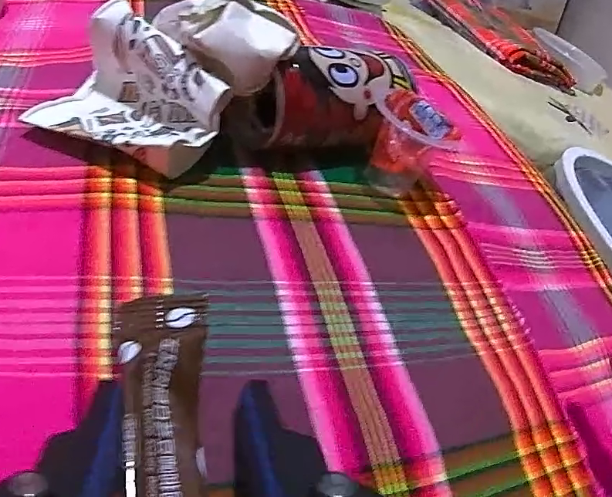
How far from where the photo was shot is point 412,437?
138mm

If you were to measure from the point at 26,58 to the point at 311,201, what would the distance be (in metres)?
0.20

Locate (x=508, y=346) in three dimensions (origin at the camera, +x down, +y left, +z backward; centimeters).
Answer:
(3.8, -8.4, -18.0)

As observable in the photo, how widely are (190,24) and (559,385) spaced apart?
0.685ft

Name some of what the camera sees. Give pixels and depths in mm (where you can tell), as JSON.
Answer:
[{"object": "red cartoon can", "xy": [326, 96], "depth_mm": 201}, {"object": "brown snack wrapper", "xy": [163, 436], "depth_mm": 100}, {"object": "crumpled white wrapper", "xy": [156, 81], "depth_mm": 184}, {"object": "clear plastic cup", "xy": [407, 135]}]

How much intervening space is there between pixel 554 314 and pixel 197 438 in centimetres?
17.9

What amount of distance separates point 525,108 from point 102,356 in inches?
29.10

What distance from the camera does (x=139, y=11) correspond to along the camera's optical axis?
1.079 feet

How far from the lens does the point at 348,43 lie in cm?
38.1

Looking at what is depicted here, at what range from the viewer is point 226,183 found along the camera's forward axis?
0.649ft

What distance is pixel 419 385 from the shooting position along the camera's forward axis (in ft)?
0.50

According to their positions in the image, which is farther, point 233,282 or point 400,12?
point 400,12

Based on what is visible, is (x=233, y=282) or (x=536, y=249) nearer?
(x=233, y=282)

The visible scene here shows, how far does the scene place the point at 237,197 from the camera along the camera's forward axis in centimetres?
19.3

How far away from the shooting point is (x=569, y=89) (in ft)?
3.02

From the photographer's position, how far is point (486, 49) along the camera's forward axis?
2.747 feet

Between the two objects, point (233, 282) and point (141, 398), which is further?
point (233, 282)

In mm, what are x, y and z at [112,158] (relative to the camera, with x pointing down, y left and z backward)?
(-39, 80, -187)
